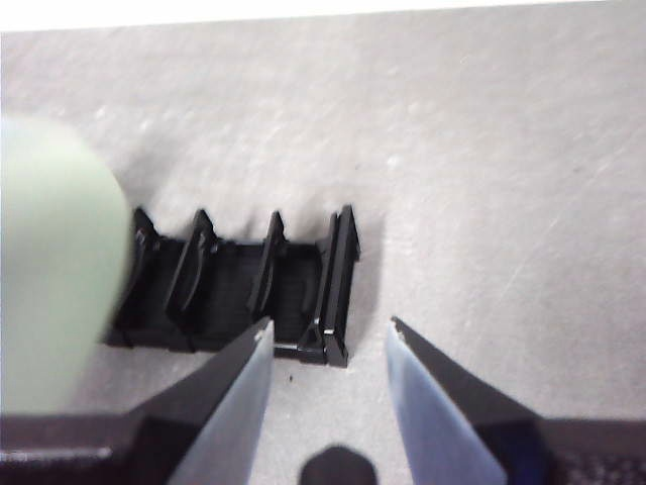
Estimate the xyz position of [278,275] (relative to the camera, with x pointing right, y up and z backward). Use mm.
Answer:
(-52, -33, -443)

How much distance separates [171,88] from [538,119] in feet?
1.57

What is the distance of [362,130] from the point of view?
542 millimetres

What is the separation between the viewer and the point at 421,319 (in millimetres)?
409

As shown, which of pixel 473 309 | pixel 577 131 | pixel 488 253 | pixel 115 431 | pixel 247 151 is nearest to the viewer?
pixel 115 431

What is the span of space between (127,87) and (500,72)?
0.51 metres

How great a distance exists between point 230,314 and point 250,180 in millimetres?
176

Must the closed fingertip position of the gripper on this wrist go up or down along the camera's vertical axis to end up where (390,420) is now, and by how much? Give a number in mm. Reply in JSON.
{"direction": "down", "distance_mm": 119}

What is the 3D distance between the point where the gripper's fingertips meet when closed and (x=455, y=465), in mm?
58

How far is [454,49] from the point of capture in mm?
592

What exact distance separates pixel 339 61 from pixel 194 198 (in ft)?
0.89

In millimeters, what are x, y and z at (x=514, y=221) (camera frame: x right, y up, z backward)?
(179, 19, -445)

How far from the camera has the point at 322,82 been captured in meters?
0.60

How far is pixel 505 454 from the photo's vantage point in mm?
65

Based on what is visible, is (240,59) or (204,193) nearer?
(204,193)

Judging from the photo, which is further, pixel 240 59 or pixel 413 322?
pixel 240 59

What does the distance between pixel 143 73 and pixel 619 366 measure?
0.68 metres

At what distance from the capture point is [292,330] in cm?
40.7

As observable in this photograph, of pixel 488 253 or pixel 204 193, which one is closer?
pixel 488 253

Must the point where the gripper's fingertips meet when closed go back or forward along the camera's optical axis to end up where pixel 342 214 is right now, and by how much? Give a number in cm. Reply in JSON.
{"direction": "forward", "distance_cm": 25.4}

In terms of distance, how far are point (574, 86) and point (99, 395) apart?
59.4 centimetres

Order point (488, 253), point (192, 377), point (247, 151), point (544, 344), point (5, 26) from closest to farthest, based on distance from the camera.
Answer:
1. point (192, 377)
2. point (544, 344)
3. point (488, 253)
4. point (247, 151)
5. point (5, 26)

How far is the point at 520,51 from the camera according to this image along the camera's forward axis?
57.0 cm

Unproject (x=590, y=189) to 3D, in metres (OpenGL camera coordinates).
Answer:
(0.256, 0.051, -0.451)

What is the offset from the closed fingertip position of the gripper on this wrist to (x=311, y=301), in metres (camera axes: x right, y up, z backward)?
(-0.018, -0.030, -0.289)

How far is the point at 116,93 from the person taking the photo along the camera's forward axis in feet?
2.13

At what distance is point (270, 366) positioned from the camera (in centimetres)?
12.4
